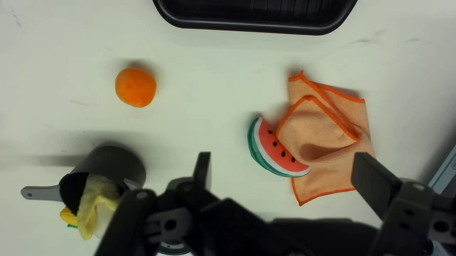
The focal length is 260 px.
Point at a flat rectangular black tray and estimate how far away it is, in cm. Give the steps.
Position in the image: (249, 12)
Opposite edges: (162, 17), (346, 17)
Size in the image = 346 − 162 = 184 px
Real size ≈ 22.6 cm
Distance from the camera = focal length × real size ÷ size in the image = 260 × 22.6 ÷ 184 = 31.9 cm
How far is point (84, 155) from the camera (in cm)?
46.5
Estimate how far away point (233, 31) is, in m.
0.358
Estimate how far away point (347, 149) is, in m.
0.409
